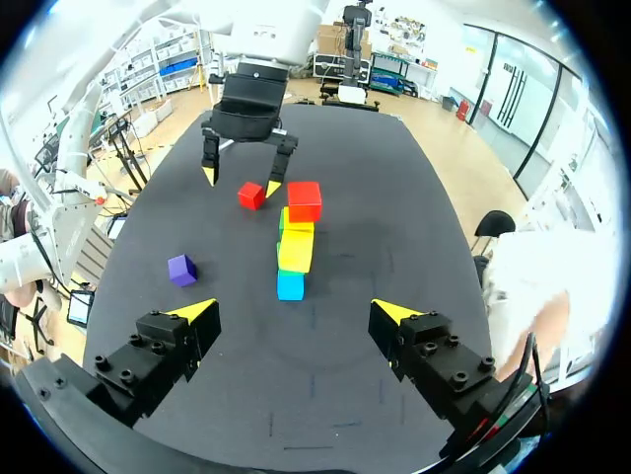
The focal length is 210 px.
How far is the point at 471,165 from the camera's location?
1872 millimetres

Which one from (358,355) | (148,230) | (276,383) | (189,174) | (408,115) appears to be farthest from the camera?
(408,115)

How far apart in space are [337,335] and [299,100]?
9.715 ft

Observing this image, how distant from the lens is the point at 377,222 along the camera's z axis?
0.327 m

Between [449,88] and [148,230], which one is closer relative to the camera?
[148,230]

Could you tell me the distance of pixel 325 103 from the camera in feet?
6.692

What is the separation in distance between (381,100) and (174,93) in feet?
13.536

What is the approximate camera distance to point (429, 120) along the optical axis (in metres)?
2.484

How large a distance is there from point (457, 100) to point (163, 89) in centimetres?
645.4

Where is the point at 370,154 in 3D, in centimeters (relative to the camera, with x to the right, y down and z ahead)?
(15.5, -17.2, 43.9)

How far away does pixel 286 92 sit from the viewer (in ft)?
8.870

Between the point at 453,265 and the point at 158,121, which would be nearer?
the point at 453,265

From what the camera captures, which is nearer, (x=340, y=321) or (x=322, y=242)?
(x=340, y=321)

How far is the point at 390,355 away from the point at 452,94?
5.679 metres

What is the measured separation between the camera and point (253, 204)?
323mm

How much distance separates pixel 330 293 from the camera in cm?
25.8

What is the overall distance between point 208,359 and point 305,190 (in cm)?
22.9

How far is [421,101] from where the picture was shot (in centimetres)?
311.5

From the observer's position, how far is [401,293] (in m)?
0.257

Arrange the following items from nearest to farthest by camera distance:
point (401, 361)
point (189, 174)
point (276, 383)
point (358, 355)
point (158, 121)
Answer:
point (401, 361) < point (276, 383) < point (358, 355) < point (189, 174) < point (158, 121)

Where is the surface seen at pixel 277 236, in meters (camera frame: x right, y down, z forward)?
(-0.036, 0.010, 0.306)

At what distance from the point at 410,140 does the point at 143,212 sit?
2.243ft

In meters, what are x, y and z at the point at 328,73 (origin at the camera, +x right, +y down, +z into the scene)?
(0.444, -2.620, 2.764)
